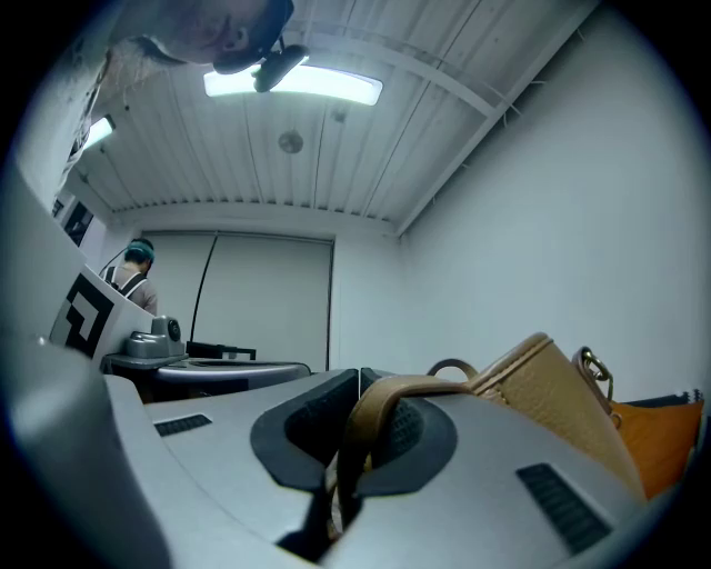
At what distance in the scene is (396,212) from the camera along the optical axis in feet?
7.39

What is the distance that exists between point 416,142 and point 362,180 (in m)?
0.71

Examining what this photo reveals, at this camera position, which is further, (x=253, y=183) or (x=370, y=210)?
(x=370, y=210)

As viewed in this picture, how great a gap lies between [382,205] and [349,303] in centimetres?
137.3

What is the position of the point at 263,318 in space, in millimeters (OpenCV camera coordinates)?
(-1137, 405, 1857)

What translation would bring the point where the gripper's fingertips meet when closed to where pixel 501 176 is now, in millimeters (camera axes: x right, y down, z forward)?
(1189, -950, 888)

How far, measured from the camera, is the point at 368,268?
7.188 feet

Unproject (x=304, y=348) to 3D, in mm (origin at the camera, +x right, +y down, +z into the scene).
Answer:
(-632, 755, 1881)

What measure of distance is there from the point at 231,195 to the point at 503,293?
10.287 ft

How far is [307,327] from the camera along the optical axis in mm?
1958

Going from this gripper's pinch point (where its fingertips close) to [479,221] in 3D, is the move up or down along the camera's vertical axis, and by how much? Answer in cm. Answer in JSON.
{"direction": "up", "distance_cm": 61.7}

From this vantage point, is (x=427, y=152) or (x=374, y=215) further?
(x=374, y=215)

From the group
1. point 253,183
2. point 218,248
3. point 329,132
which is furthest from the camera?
point 218,248

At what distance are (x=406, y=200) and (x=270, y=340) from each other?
2430 mm

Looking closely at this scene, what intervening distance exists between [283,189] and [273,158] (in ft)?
1.43

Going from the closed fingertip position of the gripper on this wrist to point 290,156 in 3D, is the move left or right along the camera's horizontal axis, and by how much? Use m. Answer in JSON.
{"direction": "left", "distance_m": 0.688}

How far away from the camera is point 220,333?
1655 mm

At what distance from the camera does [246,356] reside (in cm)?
145.6

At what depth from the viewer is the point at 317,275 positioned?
2173 mm

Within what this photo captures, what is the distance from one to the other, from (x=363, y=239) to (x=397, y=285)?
2.560 feet

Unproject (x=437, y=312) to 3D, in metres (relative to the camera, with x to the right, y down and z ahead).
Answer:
(0.855, 0.305, 1.719)

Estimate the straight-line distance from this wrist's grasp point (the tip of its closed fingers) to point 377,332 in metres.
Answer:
1.95

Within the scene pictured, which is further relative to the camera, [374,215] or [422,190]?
[374,215]

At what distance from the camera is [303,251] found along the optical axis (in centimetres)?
221.9

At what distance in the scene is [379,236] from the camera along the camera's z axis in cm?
239.3

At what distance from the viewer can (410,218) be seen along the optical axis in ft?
6.82

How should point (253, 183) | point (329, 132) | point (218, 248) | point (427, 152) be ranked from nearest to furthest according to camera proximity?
point (329, 132)
point (427, 152)
point (253, 183)
point (218, 248)
